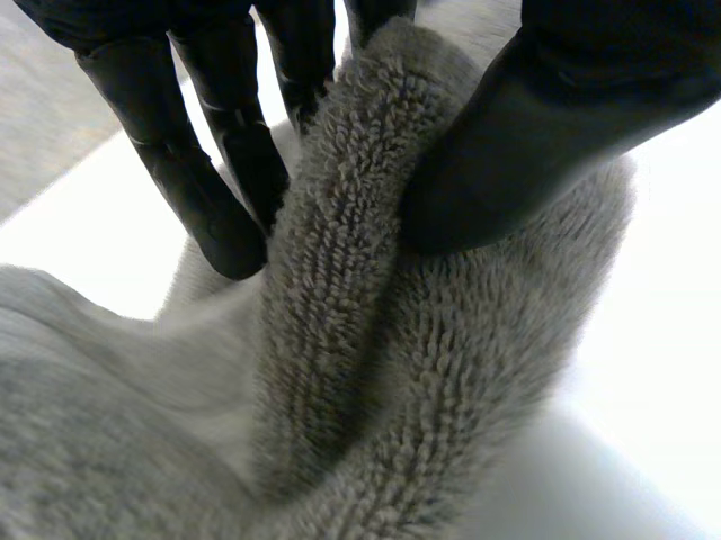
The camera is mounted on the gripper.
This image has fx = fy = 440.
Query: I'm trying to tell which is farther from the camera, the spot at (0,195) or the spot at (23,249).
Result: The spot at (0,195).
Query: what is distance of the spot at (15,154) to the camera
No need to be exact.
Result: Roughly 60 centimeters.
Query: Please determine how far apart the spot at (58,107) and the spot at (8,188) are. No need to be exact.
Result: Roughly 13 centimeters.
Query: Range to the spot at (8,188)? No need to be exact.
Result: Roughly 61 centimeters.
